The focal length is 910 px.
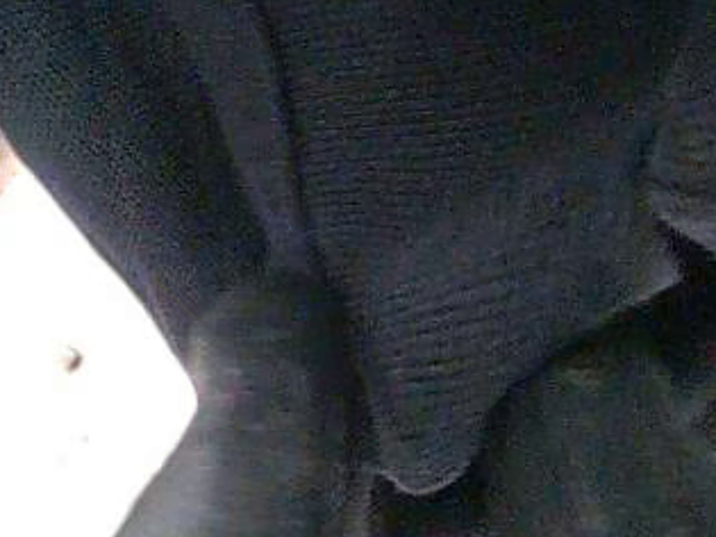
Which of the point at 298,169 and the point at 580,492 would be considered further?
the point at 298,169

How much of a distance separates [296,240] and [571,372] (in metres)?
0.031

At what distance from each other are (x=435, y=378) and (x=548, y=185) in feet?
0.061

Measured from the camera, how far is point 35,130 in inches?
3.63

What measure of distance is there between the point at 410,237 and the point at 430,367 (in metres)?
0.012

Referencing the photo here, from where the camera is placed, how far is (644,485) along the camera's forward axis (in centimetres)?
6.4

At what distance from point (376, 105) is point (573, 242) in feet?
0.070

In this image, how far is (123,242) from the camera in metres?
0.095

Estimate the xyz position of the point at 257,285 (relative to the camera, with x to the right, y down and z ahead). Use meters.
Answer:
(-0.010, 0.002, 0.092)

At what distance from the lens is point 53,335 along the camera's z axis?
3.389 feet

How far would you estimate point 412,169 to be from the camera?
0.262ft

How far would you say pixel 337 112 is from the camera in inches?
3.30

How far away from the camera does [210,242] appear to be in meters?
0.094

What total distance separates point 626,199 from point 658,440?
19mm

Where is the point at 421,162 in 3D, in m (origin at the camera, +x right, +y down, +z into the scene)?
(0.006, -0.009, 0.079)

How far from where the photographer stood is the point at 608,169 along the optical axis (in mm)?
72

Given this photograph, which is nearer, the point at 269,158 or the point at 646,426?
the point at 646,426

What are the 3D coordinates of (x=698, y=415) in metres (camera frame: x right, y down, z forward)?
(0.034, 0.015, 0.090)

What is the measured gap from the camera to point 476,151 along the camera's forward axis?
77 millimetres

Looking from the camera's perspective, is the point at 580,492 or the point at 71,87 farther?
the point at 71,87
